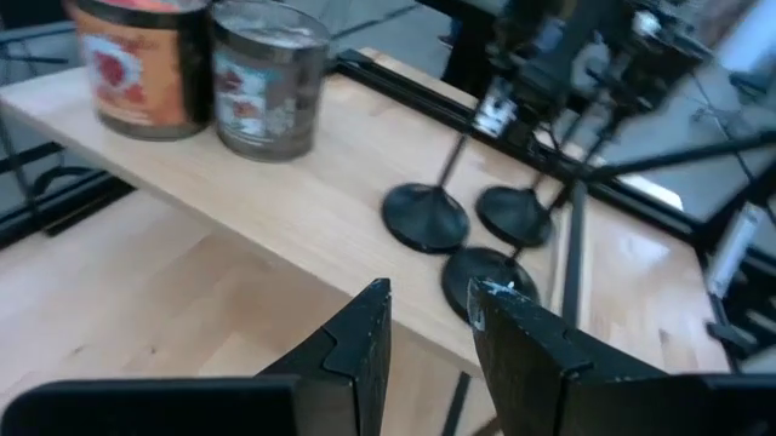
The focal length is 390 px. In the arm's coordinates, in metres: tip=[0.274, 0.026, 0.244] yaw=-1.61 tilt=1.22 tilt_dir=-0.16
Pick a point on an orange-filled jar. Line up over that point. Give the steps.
Orange-filled jar: at (143, 36)
Going straight down, the gripper lands: below the picture
Offset right in the picture ~ -0.152 m
Offset up in the picture ~ 0.170 m
Picture right, in the arm's axes = (cos(yaw), sin(yaw)) = (cos(-1.61), sin(-1.61)) = (-0.039, -0.999)
Picture up, in the arm's axes = (-sin(yaw), cos(yaw)) = (0.999, -0.039)
Move = offset right * picture right + offset up * picture up = -0.152 * (-0.039, -0.999) + 0.170 * (0.999, -0.039) = (0.176, 0.145) m
Target = tip + move = (0.274, 0.026) + (0.176, 0.145) = (0.450, 0.171) m
Distance to move = sqrt(0.176**2 + 0.145**2) = 0.228 m
Lined up already (within 0.02 m)? 0.228 >= 0.02, so no
